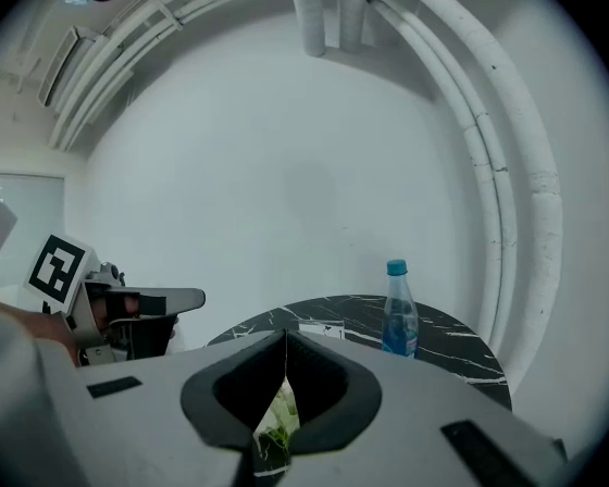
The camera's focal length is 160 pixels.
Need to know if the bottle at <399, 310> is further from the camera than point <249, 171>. no
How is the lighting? The scene is evenly but somewhat dimly lit, with a cool tint.
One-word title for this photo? Workspace
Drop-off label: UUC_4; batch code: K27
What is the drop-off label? UUC_4
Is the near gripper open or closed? Closed, tips together
